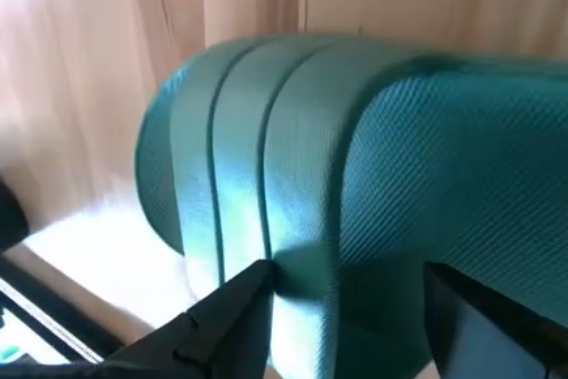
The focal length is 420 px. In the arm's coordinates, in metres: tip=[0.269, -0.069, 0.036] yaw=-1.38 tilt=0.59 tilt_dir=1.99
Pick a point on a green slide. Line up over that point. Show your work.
Green slide: at (413, 157)
Going straight down, the gripper lands at: (355, 283)
Error right in the picture ≈ 0.002 m
Error up in the picture ≈ 0.026 m
Picture right, in the arm's axes = (cos(yaw), sin(yaw)) = (cos(-1.38), sin(-1.38)) = (0.190, -0.982)
Picture up, in the arm's axes = (-sin(yaw), cos(yaw)) = (0.982, 0.190)
Move = error right × picture right + error up × picture up = 0.002 × (0.190, -0.982) + 0.026 × (0.982, 0.190) = (0.026, 0.003) m
Target = tip + move = (0.269, -0.069) + (0.026, 0.003) = (0.295, -0.066) m
Distance to move = √(0.026² + 0.003²) = 0.026 m
Already lined up (within 0.02 m)? 0.026 ≥ 0.02, so no
